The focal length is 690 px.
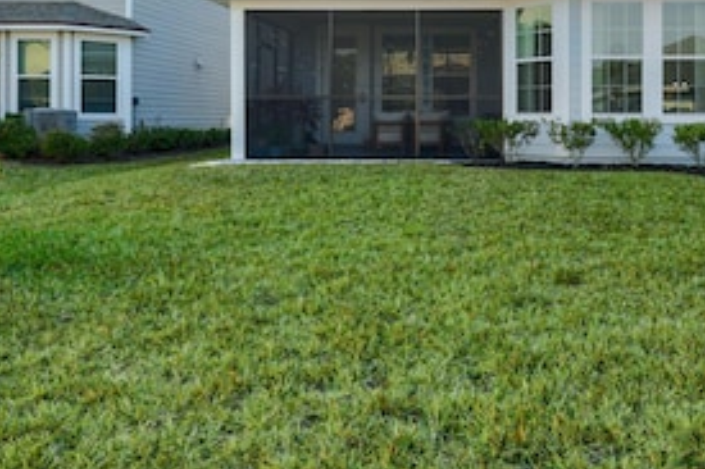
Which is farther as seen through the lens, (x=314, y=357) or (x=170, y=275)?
(x=170, y=275)

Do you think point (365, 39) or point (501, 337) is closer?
point (501, 337)

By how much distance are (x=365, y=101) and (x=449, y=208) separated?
7.39 meters

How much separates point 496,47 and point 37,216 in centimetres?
998

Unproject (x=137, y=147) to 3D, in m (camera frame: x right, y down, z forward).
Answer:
(-4.90, -2.20, 17.91)

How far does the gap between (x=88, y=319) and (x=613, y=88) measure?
29.4ft

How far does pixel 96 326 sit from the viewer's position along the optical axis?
5.00m

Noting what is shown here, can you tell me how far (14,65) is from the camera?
18.4 meters

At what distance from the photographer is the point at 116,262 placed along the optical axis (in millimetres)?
6582

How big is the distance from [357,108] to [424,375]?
40.1 ft

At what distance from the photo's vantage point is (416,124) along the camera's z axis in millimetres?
13393

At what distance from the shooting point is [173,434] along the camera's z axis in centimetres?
341

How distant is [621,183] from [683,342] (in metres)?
5.44

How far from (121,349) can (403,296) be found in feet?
5.80

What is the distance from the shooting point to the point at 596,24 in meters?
10.9

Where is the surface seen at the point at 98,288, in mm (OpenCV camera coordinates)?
(-1800, 341, 5852)

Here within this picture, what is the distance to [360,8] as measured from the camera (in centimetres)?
1294

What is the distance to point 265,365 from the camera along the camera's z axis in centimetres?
410

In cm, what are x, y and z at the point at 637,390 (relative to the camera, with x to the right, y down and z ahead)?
(139, 76, 333)

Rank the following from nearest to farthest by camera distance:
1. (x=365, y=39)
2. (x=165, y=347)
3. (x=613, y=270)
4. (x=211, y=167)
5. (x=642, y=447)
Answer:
(x=642, y=447) → (x=165, y=347) → (x=613, y=270) → (x=211, y=167) → (x=365, y=39)

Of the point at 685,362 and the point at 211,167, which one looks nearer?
the point at 685,362

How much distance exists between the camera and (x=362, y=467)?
295 centimetres

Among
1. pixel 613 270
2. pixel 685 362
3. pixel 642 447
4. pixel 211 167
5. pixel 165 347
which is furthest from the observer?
pixel 211 167
